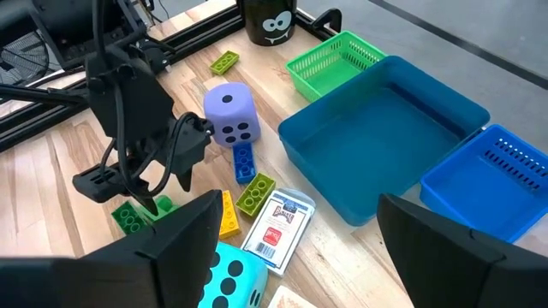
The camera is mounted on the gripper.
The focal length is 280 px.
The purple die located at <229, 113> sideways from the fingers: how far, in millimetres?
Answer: left by 81
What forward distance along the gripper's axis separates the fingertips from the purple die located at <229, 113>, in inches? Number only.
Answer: 12.7
